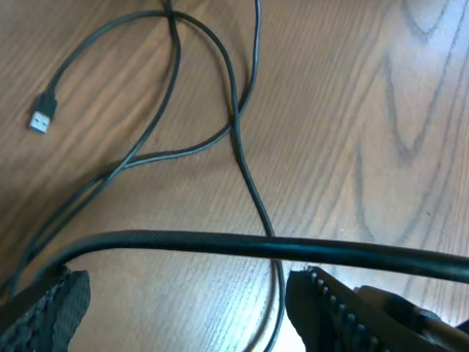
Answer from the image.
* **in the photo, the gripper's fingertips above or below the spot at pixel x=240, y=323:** above
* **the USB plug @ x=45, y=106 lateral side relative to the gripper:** left
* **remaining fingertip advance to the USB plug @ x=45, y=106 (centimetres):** 18.2
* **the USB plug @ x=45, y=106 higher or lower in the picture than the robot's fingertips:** higher
